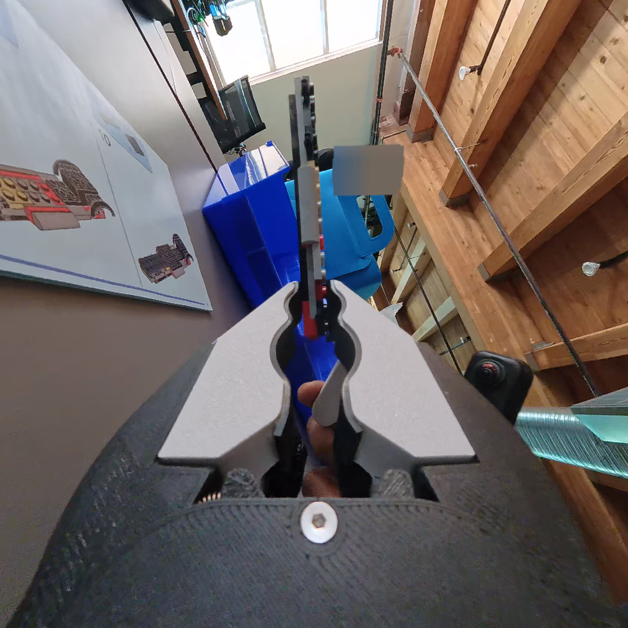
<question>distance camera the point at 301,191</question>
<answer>About 0.13 meters</answer>
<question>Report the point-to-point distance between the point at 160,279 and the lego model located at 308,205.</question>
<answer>About 0.10 meters</answer>
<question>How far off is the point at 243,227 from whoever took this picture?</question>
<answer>About 0.33 meters</answer>
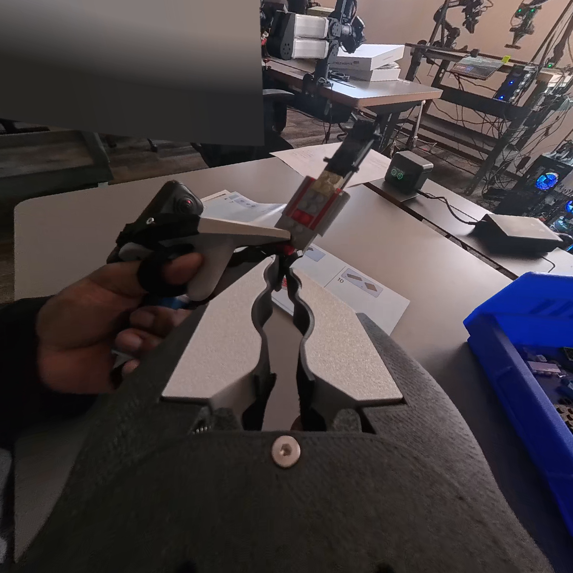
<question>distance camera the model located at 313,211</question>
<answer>About 0.17 meters</answer>
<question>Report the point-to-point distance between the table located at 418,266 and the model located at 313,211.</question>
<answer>About 0.27 meters</answer>
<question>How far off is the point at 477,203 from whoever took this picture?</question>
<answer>About 2.33 meters</answer>
